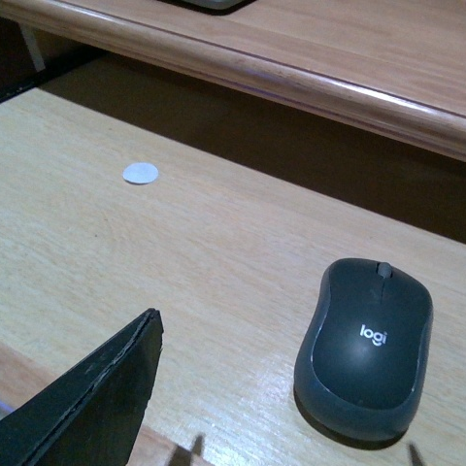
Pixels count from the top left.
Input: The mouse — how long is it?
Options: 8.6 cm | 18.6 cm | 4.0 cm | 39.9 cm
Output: 8.6 cm
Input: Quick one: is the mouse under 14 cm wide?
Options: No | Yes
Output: Yes
